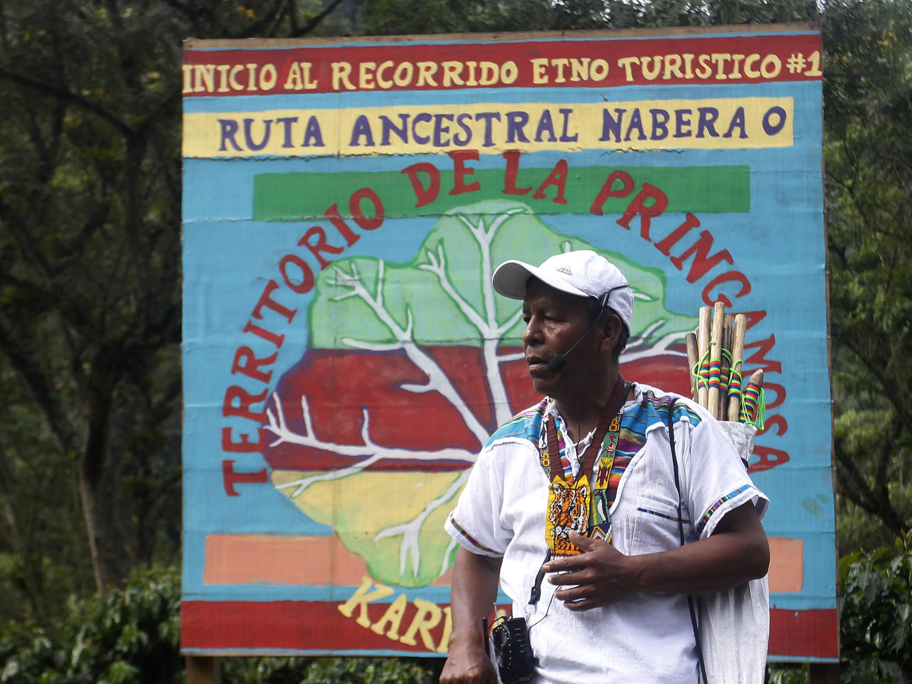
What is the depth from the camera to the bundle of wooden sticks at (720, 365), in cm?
330.1
